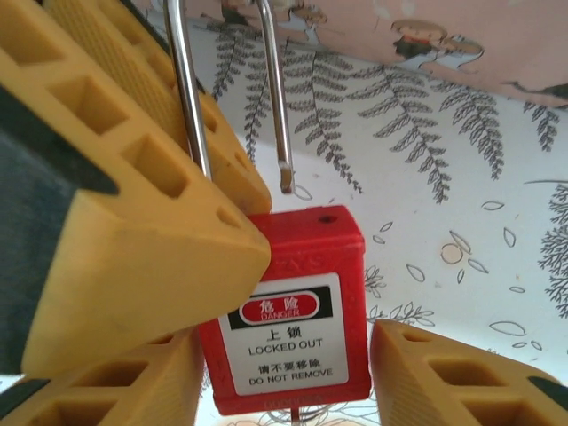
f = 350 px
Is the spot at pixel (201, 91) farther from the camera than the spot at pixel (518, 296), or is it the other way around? the spot at pixel (518, 296)
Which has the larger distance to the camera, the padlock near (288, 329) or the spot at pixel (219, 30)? the spot at pixel (219, 30)
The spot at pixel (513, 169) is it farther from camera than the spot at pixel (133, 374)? yes
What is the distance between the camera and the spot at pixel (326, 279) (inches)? approx. 2.9 in
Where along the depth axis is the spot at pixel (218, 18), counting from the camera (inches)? approx. 5.5 in
